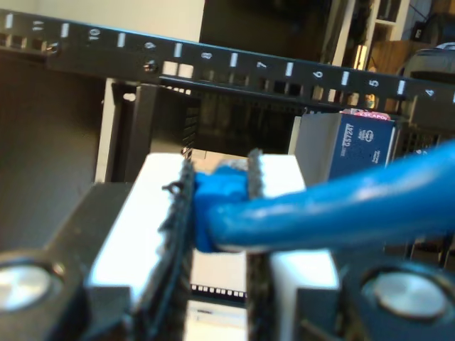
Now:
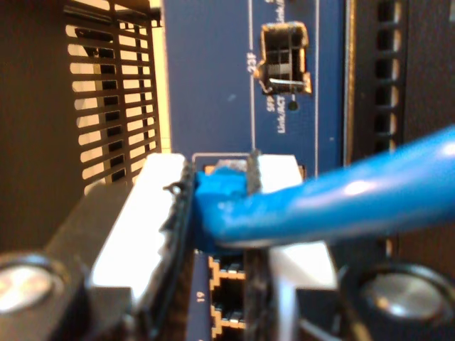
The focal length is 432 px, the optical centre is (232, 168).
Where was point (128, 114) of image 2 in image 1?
hidden
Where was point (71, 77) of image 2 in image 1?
hidden
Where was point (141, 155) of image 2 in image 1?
hidden
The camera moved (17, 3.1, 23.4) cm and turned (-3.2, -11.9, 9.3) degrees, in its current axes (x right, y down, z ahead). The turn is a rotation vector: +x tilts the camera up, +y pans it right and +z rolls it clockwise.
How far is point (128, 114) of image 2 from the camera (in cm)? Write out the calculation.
Same point in image 1: hidden, so can't triangulate
Depth: about 45.2 cm
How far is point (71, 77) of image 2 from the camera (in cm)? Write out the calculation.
Same point in image 1: hidden, so can't triangulate
Depth: about 34.2 cm
